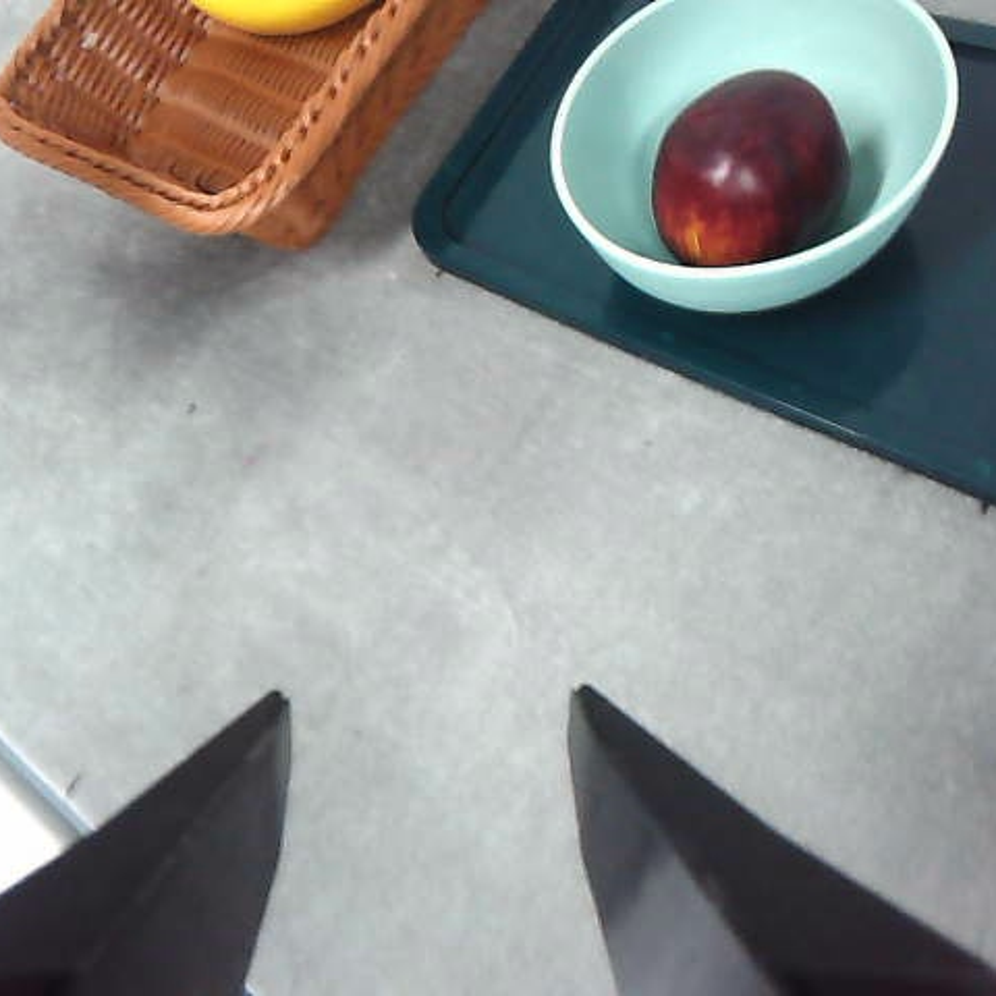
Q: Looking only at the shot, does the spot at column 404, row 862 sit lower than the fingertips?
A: Yes.
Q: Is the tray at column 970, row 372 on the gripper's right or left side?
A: Right.
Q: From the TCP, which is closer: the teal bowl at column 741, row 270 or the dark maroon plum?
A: The teal bowl.
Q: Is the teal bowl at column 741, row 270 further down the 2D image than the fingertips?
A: No.
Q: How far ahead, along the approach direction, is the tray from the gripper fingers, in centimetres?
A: 18.5 centimeters.
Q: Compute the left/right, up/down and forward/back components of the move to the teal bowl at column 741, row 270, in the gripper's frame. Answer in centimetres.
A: 9.1 centimeters right / 3.4 centimeters up / 17.4 centimeters forward.
